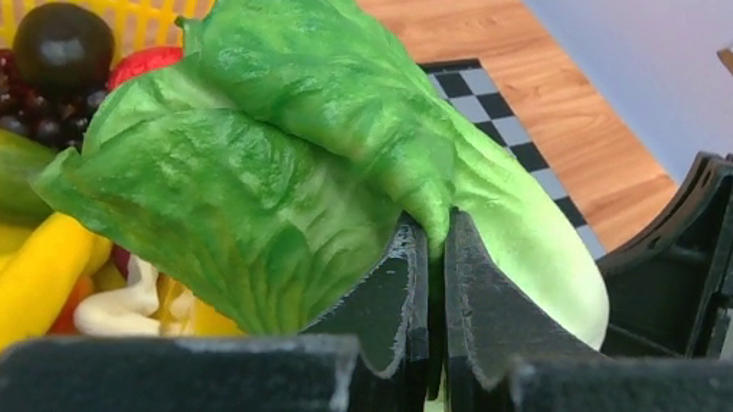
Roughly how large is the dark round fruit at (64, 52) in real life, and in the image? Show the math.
Real span ≈ 6.3 cm
Edges: (64, 3), (64, 94)
Apparent span = 94 - 3 = 91 px
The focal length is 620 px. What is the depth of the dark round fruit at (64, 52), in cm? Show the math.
Distance = focal length · real span / apparent span = 620 · 6.3 / 91 = 42.9 cm
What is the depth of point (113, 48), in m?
0.453
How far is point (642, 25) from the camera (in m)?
0.845
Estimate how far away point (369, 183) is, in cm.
13.6
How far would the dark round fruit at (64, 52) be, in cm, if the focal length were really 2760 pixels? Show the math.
Distance = focal length · real span / apparent span = 2760 · 6.3 / 91 = 191.1 cm
